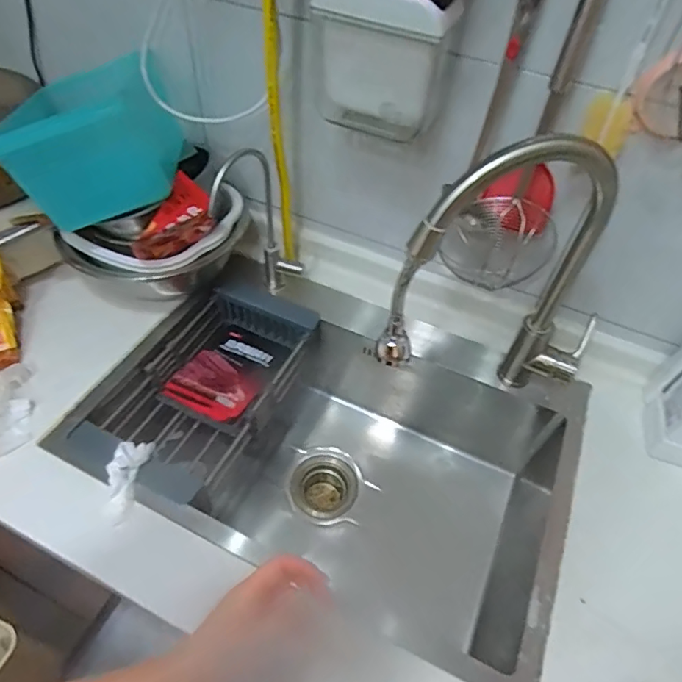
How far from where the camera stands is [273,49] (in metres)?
0.596

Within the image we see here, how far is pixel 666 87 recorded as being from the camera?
0.483 m

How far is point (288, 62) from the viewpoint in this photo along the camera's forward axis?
0.673 m

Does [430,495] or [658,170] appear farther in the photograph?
[430,495]

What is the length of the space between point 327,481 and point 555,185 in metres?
0.597

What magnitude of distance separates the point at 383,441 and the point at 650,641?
0.472 meters

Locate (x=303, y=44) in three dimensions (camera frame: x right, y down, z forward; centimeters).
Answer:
(-4.9, -38.5, 64.2)

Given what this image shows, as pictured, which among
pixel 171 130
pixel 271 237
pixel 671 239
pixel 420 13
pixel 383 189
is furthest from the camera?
pixel 383 189

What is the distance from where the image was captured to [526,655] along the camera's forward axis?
0.519 m

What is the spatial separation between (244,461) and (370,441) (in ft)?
0.756

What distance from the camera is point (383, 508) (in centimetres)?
88.1

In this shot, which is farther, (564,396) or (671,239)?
(564,396)

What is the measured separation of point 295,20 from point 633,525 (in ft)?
2.509

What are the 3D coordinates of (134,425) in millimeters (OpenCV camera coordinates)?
(-311, 128, 746)

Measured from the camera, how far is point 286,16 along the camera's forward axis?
62.4cm

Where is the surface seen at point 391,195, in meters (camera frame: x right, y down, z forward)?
(0.088, -0.256, 0.870)

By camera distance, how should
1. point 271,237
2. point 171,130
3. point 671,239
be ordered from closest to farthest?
1. point 671,239
2. point 171,130
3. point 271,237

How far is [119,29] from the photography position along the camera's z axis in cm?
89.6

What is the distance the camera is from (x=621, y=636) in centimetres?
54.8

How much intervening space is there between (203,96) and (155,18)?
0.163m

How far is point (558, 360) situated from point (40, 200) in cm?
77.6

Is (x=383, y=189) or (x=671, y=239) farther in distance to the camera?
(x=383, y=189)

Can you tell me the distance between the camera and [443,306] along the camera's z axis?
2.665ft
